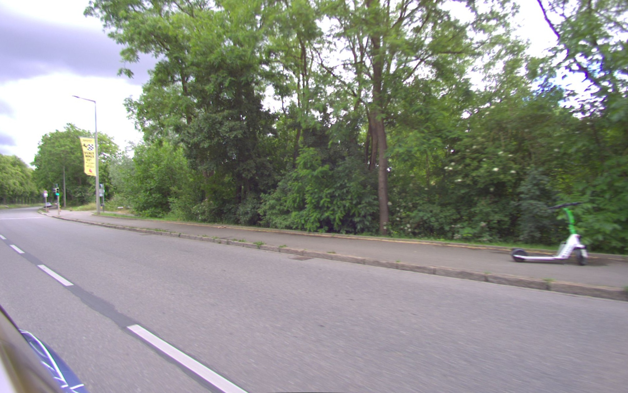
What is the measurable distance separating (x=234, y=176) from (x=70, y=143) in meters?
64.5

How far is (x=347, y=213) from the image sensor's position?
456 inches

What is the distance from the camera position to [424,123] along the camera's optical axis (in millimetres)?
9925

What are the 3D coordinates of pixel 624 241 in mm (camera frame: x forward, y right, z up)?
(6955, 6721, -956)

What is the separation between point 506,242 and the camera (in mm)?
9131

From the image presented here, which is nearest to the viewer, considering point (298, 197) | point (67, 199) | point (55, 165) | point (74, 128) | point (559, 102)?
point (559, 102)

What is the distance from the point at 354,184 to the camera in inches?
429

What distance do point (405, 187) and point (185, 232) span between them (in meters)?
9.82

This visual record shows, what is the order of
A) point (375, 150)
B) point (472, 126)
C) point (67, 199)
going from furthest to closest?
point (67, 199), point (375, 150), point (472, 126)

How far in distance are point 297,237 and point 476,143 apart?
6.31 m

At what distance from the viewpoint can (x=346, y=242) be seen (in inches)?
390

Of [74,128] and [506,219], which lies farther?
[74,128]

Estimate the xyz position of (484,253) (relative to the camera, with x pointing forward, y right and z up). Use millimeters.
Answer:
(7455, 4013, -1302)

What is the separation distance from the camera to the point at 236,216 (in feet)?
56.8

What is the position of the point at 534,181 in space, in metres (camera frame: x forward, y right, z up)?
(9.01, 6.22, 0.37)

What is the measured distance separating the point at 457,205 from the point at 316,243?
4.59 m

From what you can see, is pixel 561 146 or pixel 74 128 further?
pixel 74 128

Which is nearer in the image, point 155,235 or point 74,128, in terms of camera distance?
point 155,235

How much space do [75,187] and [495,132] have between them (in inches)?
3098

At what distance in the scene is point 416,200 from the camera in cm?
1124

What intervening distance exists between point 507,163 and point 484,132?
44.0 inches

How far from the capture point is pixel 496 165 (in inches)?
344

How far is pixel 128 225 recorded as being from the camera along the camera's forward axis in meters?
20.5
